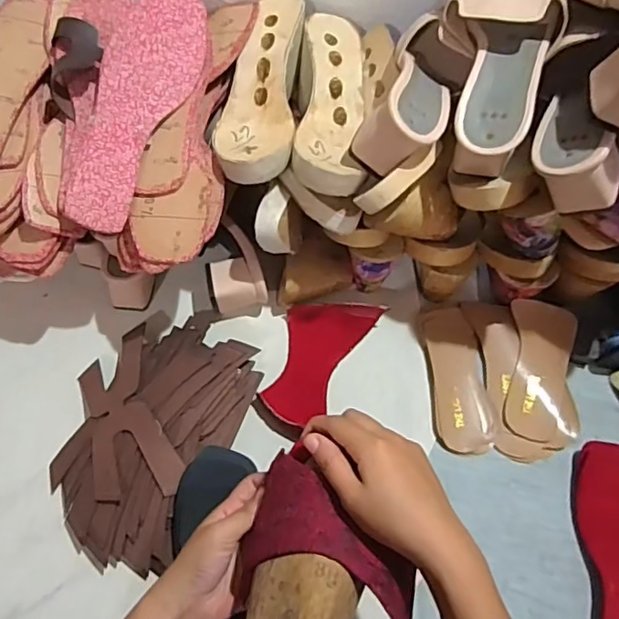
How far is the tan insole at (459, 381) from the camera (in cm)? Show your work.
Edge pixels: (443, 307), (468, 455)
Physical size ~ 16.4 cm
Size in the image = sqrt((468 - 443)**2 + (455 - 307)**2) = 150 px
Focal length ~ 560 px
Depth = focal length * physical size / size in the image = 560 * 16.4 / 150 = 61.2 cm
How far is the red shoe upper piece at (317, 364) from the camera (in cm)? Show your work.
Edge pixels: (359, 304), (288, 428)
Physical size ~ 16.0 cm
Size in the image = sqrt((359 - 288)**2 + (428 - 304)**2) = 143 px
Depth = focal length * physical size / size in the image = 560 * 16.0 / 143 = 62.7 cm
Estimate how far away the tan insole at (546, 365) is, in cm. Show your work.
Edge pixels: (543, 302), (543, 446)
Physical size ~ 15.8 cm
Size in the image = 446 - 302 = 144 px
Depth = focal length * physical size / size in the image = 560 * 15.8 / 144 = 61.4 cm
